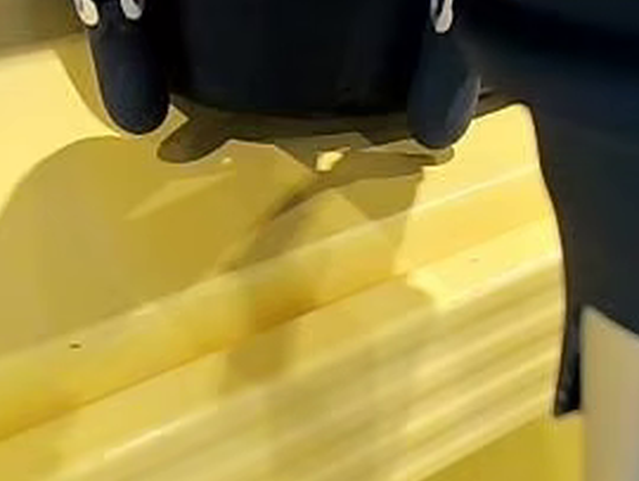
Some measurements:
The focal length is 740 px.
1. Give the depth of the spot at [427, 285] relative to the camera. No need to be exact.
113 mm.
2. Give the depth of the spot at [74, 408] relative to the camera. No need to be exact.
96 mm.
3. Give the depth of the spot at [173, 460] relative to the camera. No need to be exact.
92 mm.
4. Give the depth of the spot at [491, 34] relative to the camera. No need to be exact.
63 mm.
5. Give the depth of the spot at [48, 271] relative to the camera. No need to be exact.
120 mm.
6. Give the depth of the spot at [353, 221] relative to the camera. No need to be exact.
132 mm.
